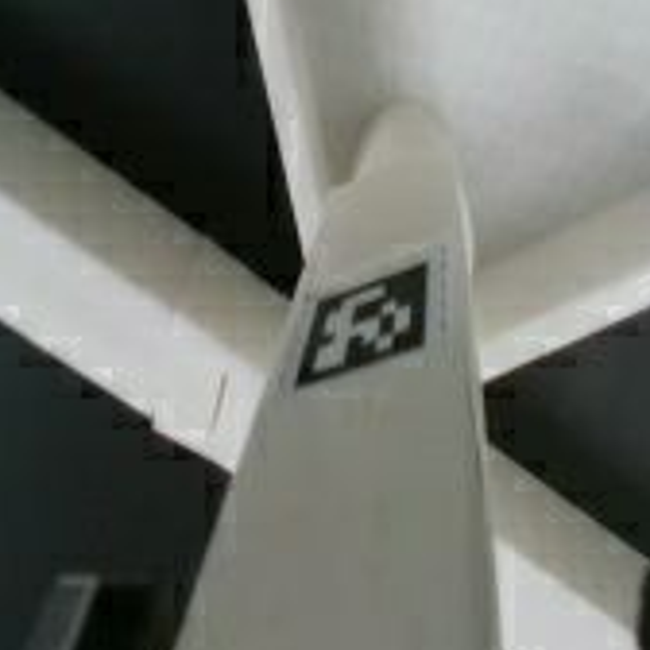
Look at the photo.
If you measured straight from the surface at (477, 114) to the surface at (160, 446) with a ruler, what would you get?
A: 6.0cm
B: 49.5cm
C: 24.5cm
D: 12.2cm
Answer:
D
Depth of the surface at (52, 13) from the viewer?
A: 17.8cm
B: 29.0cm
Answer:
A
Is the surface at (179, 555) more distant from the camera than 30cm?
A: No
B: Yes
Answer:
A
Determine the distance from the surface at (354, 83) to the surface at (179, 555).
A: 5.6cm
B: 11.5cm
C: 2.7cm
Answer:
B
Which one is deeper in the image, the surface at (160, 446) or the surface at (535, 160)?
A: the surface at (535, 160)
B: the surface at (160, 446)
Answer:
B
Find the distance between the surface at (477, 114) and the camera.
A: 17.3cm
B: 10.2cm
C: 29.2cm
D: 6.1cm
Answer:
A
The surface at (354, 83) and the surface at (106, 462): which of them is farther from the lens?
A: the surface at (106, 462)
B: the surface at (354, 83)
Answer:
A
How far is the surface at (106, 462) from the surface at (535, 160)?
A: 7.6cm
B: 30.1cm
C: 59.8cm
D: 15.2cm
Answer:
D
